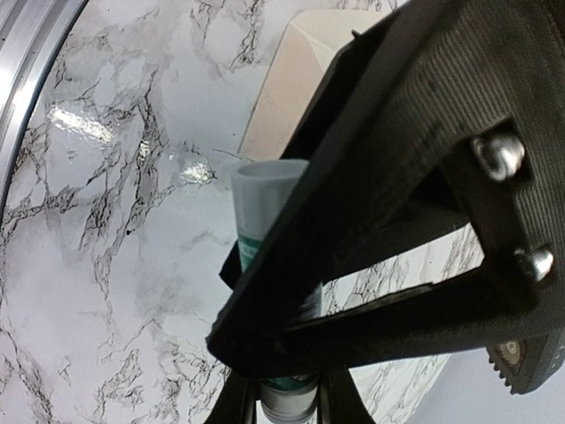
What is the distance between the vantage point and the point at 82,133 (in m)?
0.160

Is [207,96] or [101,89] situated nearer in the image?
[101,89]

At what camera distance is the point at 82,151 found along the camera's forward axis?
162 mm

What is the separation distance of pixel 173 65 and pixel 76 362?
0.762ft

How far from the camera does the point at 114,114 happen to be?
16.7 centimetres

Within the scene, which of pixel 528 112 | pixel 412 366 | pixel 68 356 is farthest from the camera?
pixel 412 366

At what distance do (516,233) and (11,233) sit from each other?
0.785ft

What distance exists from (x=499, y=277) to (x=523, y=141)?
30mm

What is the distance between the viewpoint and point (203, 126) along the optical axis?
196 mm

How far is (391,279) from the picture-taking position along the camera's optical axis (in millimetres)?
327

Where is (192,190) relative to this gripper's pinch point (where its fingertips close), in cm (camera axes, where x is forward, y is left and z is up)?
(10.9, 5.7, 6.5)

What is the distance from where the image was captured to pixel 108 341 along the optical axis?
0.194 meters

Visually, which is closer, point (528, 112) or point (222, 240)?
point (528, 112)

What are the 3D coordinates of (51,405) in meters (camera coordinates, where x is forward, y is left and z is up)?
(0.176, 0.195, -0.170)

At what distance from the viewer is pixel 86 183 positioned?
0.168 meters

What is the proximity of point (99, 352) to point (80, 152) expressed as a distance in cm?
15.1

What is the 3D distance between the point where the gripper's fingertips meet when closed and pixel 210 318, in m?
0.151

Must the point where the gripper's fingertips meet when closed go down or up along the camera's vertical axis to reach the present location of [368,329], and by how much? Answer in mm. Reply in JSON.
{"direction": "up", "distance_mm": 29}

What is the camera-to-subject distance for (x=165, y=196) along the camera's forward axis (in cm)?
19.4

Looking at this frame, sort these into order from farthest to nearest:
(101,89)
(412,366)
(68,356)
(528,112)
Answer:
(412,366), (68,356), (101,89), (528,112)

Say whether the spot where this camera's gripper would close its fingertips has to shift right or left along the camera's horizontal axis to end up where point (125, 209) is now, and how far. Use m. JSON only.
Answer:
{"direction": "left", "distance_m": 0.099}

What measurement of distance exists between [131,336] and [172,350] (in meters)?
0.037

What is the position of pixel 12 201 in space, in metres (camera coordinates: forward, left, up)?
(0.145, 0.168, 0.005)

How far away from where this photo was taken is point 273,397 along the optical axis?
0.077 metres

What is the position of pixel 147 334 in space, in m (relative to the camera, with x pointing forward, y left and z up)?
(0.208, 0.098, -0.096)

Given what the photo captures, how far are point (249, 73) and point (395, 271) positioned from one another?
260 mm

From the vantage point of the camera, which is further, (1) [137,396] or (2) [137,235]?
(1) [137,396]
